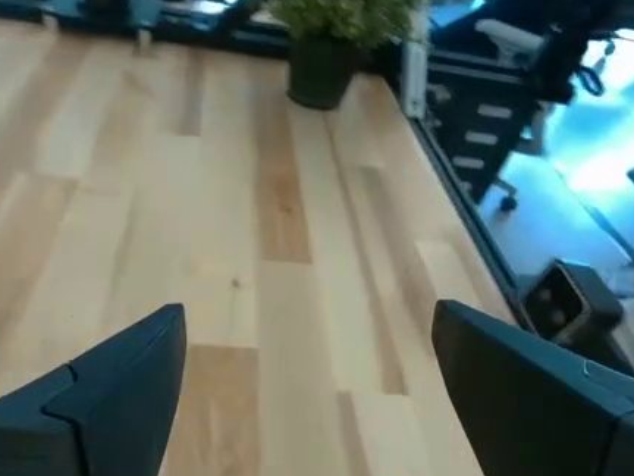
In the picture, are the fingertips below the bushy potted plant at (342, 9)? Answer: Yes.
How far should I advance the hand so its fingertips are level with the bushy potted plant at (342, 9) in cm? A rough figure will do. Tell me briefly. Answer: Something like 34 centimeters.
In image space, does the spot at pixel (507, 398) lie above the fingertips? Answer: No.
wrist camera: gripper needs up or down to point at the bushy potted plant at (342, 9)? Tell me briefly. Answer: Up from the camera's view.
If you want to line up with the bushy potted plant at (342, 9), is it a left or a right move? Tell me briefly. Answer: Right, no doubt.
